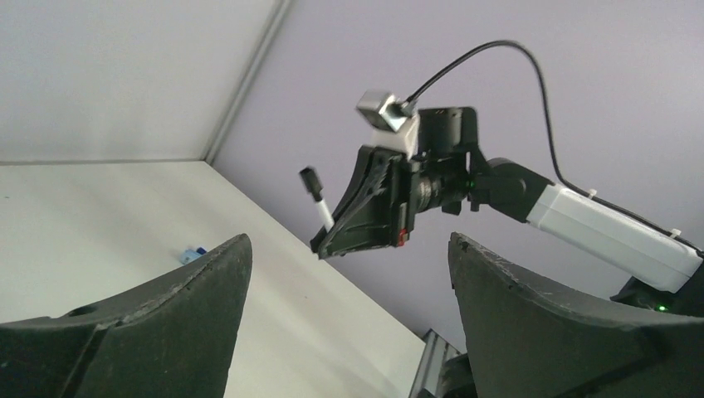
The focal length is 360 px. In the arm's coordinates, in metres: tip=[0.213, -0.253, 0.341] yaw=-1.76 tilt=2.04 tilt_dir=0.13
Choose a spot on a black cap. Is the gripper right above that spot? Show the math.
Black cap: at (309, 176)
Where the gripper would land: below the picture
Offset right in the picture ~ -0.024 m
Offset up in the picture ~ 0.190 m
Picture right, in the arm's axes = (cos(yaw), sin(yaw)) = (cos(-1.76), sin(-1.76)) = (-0.188, -0.982)
Picture up, in the arm's axes = (-sin(yaw), cos(yaw)) = (0.982, -0.188)
Move = offset right * picture right + offset up * picture up = -0.024 * (-0.188, -0.982) + 0.190 * (0.982, -0.188) = (0.191, -0.012) m
Goal = tip + move = (0.213, -0.253) + (0.191, -0.012) = (0.404, -0.265) m
Distance to move = sqrt(0.191**2 + (-0.012)**2) = 0.191 m
Lined up (within 0.02 m)? 0.191 >= 0.02, so no
